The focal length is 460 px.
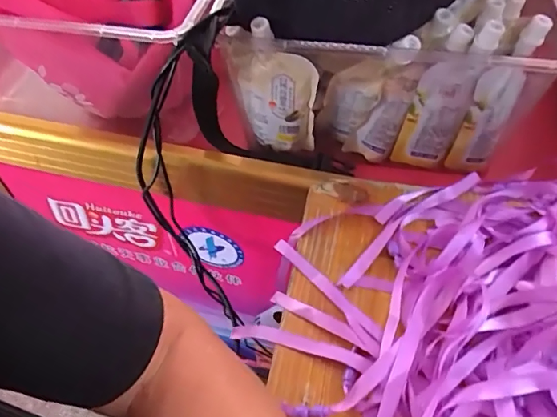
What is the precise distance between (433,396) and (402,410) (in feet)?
0.070

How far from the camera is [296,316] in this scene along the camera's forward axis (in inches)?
13.16

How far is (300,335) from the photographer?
32.1cm

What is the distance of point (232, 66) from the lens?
1.378 feet

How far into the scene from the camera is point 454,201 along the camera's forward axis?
377 mm

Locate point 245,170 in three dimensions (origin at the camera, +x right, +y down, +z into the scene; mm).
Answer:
(-33, -38, 463)

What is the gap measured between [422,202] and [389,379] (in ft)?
0.475

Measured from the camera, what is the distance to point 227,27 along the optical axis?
1.287 feet

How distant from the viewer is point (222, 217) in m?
0.545

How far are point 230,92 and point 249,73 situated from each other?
0.038 m

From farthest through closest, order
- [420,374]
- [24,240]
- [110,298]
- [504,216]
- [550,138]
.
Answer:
1. [550,138]
2. [504,216]
3. [420,374]
4. [110,298]
5. [24,240]

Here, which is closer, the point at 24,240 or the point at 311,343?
the point at 24,240

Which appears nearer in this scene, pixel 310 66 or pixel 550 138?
pixel 310 66

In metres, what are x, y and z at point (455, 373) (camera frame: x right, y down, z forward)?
(0.106, 0.099, 0.278)

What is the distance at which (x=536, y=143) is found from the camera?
0.606m

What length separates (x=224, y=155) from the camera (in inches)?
18.32

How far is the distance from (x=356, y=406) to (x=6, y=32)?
1.384 feet

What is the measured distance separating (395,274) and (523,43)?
0.694 feet

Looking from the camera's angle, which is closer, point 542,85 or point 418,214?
point 418,214

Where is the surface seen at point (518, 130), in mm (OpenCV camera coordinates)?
(310, -101, 599)

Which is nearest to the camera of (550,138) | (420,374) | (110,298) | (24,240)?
(24,240)

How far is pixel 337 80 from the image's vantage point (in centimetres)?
41.2

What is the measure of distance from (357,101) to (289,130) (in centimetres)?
7.0
